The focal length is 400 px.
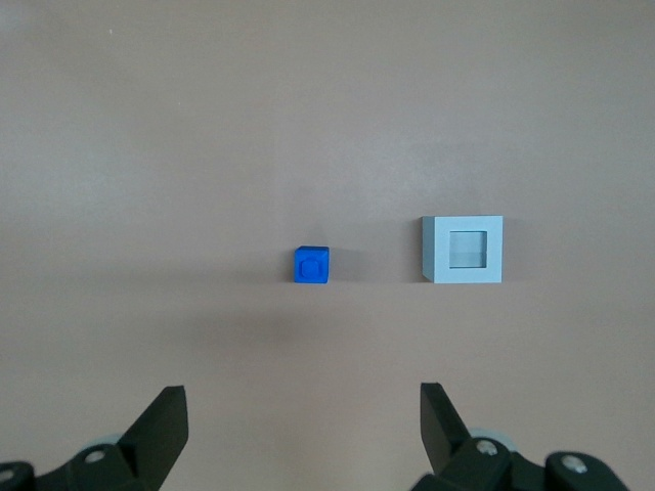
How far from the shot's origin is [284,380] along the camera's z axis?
2.060ft

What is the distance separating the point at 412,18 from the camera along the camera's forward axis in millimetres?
582

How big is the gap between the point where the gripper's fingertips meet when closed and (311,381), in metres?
0.500

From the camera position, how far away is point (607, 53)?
0.581 meters

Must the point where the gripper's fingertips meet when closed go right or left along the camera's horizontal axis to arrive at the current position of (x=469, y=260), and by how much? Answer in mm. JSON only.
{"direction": "right", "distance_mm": 196}

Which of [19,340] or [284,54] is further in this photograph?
[19,340]

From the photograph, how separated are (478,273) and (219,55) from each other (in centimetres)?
49.4

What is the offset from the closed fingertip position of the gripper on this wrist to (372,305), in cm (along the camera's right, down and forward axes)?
(7.2, 3.9, 46.1)

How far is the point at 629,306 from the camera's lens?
0.608 meters

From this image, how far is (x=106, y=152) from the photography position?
606 millimetres

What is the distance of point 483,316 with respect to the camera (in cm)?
61.4

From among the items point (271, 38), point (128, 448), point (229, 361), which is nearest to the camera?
point (128, 448)

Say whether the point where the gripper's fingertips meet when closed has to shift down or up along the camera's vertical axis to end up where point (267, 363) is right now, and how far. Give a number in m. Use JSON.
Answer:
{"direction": "down", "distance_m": 0.134}

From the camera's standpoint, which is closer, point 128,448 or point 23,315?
point 128,448

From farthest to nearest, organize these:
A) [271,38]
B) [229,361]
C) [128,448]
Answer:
[229,361], [271,38], [128,448]

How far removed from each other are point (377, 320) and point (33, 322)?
552 millimetres

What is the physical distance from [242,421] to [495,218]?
49.8cm

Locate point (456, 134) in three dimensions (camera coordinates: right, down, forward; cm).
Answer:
(18.9, -16.9, 59.4)

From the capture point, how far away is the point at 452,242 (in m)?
0.533

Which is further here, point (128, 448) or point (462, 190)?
point (462, 190)

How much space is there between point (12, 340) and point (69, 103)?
0.389m

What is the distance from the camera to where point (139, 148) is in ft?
1.984

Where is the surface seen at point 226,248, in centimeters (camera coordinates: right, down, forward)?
(-16.4, 0.3, 61.4)

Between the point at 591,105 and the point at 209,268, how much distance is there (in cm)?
63.2

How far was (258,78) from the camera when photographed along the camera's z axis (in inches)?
23.36

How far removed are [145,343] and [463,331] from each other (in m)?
0.504

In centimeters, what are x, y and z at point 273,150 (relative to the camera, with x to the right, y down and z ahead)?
(-8.9, -14.5, 60.1)
